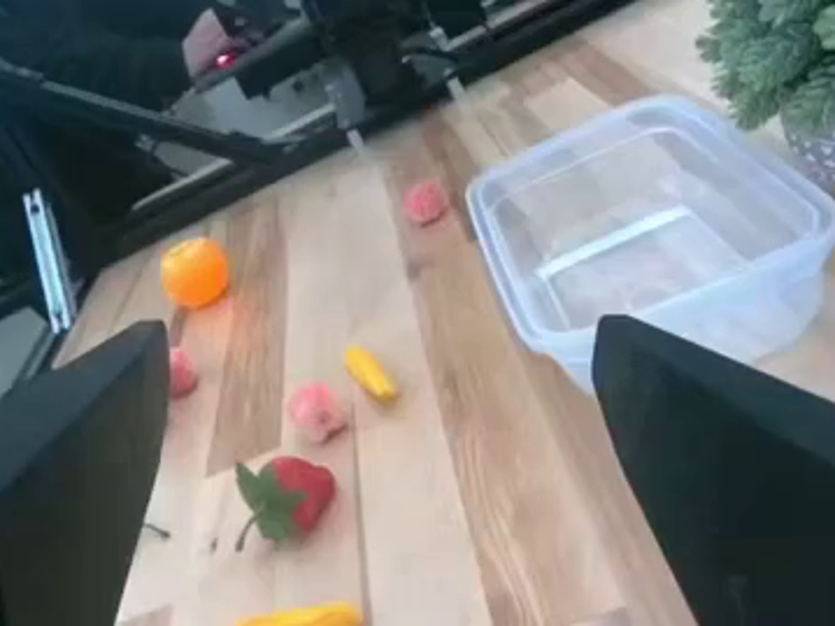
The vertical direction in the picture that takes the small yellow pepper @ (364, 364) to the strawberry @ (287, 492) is down.
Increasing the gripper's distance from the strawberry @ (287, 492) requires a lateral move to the right.
